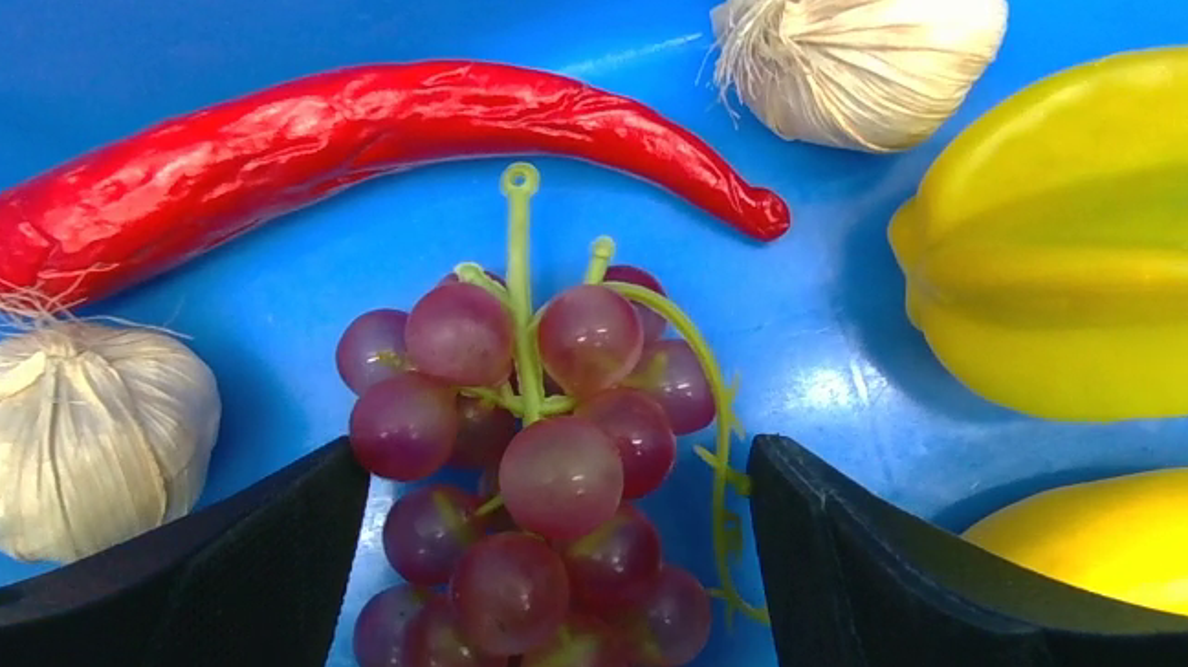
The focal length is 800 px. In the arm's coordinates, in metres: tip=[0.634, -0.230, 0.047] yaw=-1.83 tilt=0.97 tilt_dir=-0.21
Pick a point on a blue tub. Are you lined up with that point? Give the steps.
Blue tub: pixel (30, 24)
Spot straight below the gripper: (557, 453)
Gap right in the image ≈ -0.080 m
Gap up in the image ≈ 0.068 m
Image right, in the arm's axes = (cos(yaw), sin(yaw)) = (cos(-1.83), sin(-1.83)) = (-0.256, -0.967)
Image up, in the arm's axes = (-sin(yaw), cos(yaw)) = (0.967, -0.256)
Move = gap right * image right + gap up * image up = -0.080 * (-0.256, -0.967) + 0.068 * (0.967, -0.256) = (0.086, 0.060) m
Goal = tip + move = (0.634, -0.230) + (0.086, 0.060) = (0.720, -0.170) m
Distance to move = sqrt(0.086^2 + 0.060^2) = 0.105 m
Lined up (within 0.02 m)? 0.105 >= 0.02, so no
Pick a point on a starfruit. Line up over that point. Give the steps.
Starfruit: pixel (1130, 224)
Spot straight below the gripper: (557, 453)
Gap right in the image ≈ 0.088 m
Gap up in the image ≈ 0.035 m
Image right, in the arm's axes = (cos(yaw), sin(yaw)) = (cos(-1.83), sin(-1.83)) = (-0.256, -0.967)
Image up, in the arm's axes = (-sin(yaw), cos(yaw)) = (0.967, -0.256)
Move = gap right * image right + gap up * image up = 0.088 * (-0.256, -0.967) + 0.035 * (0.967, -0.256) = (0.011, -0.094) m
Goal = tip + move = (0.634, -0.230) + (0.011, -0.094) = (0.645, -0.324) m
Distance to move = sqrt(0.011^2 + (-0.094)^2) = 0.095 m
Lined up before the move (within 0.02 m)? 0.095 >= 0.02, so no
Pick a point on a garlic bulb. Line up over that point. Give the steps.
Garlic bulb: pixel (860, 22)
Spot straight below the gripper: (557, 453)
Gap right in the image ≈ 0.051 m
Gap up in the image ≈ 0.069 m
Image right, in the arm's axes = (cos(yaw), sin(yaw)) = (cos(-1.83), sin(-1.83)) = (-0.256, -0.967)
Image up, in the arm's axes = (-sin(yaw), cos(yaw)) = (0.967, -0.256)
Move = gap right * image right + gap up * image up = 0.051 * (-0.256, -0.967) + 0.069 * (0.967, -0.256) = (0.054, -0.067) m
Goal = tip + move = (0.634, -0.230) + (0.054, -0.067) = (0.688, -0.297) m
Distance to move = sqrt(0.054^2 + (-0.067)^2) = 0.086 m
Lined up before the move (within 0.02 m)? 0.086 >= 0.02, so no
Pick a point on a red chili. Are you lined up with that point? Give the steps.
Red chili: pixel (164, 193)
Spot straight below the gripper: (557, 453)
Gap right in the image ≈ -0.071 m
Gap up in the image ≈ 0.048 m
Image right, in the arm's axes = (cos(yaw), sin(yaw)) = (cos(-1.83), sin(-1.83)) = (-0.256, -0.967)
Image up, in the arm's axes = (-sin(yaw), cos(yaw)) = (0.967, -0.256)
Move = gap right * image right + gap up * image up = -0.071 * (-0.256, -0.967) + 0.048 * (0.967, -0.256) = (0.065, 0.056) m
Goal = tip + move = (0.634, -0.230) + (0.065, 0.056) = (0.699, -0.174) m
Distance to move = sqrt(0.065^2 + 0.056^2) = 0.086 m
Lined up (within 0.02 m)? 0.086 >= 0.02, so no
